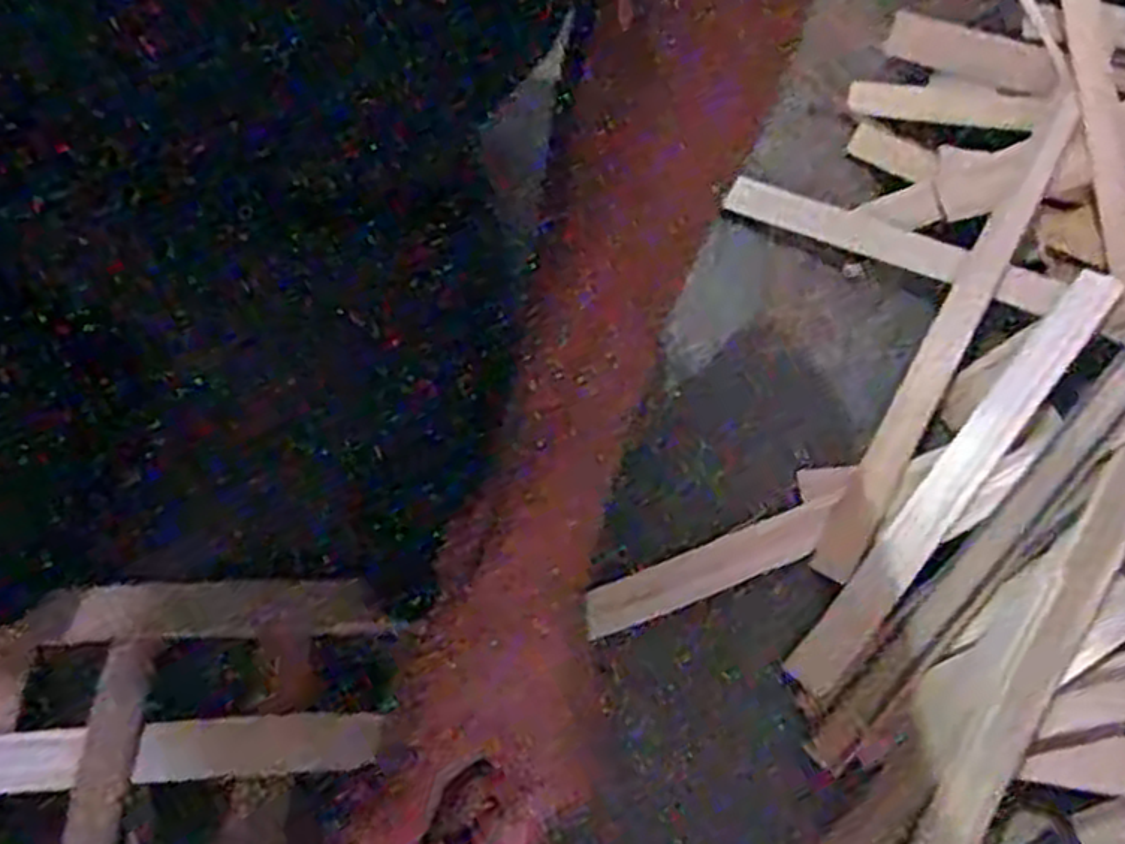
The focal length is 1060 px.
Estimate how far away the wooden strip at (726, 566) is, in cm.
44.2
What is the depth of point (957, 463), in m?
0.46
